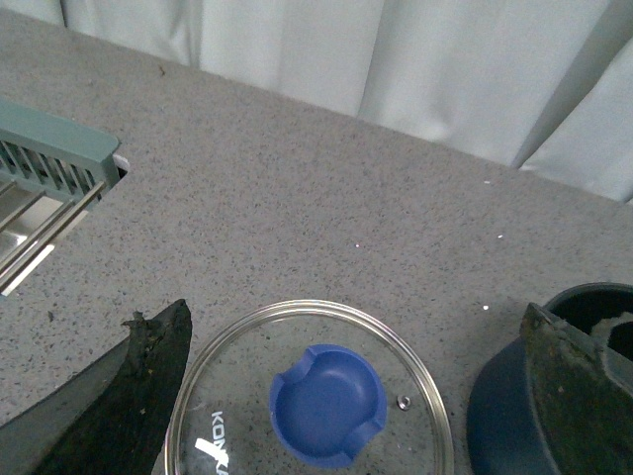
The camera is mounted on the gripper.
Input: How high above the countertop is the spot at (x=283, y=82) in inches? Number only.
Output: 0.7
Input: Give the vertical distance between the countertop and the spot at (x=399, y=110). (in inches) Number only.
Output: 0.8
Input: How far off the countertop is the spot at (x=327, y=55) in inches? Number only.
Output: 2.5
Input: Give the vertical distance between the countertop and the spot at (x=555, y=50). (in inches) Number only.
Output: 5.0
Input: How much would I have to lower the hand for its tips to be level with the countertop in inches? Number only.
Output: 6.6
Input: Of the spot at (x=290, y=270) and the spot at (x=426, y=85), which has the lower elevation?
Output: spot at (x=290, y=270)
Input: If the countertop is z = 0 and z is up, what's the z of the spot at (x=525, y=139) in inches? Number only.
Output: 1.4
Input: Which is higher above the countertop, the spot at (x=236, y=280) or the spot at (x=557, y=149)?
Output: spot at (x=557, y=149)
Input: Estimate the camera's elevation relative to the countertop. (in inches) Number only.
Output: 10.1
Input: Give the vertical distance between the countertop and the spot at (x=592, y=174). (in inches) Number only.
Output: 0.7
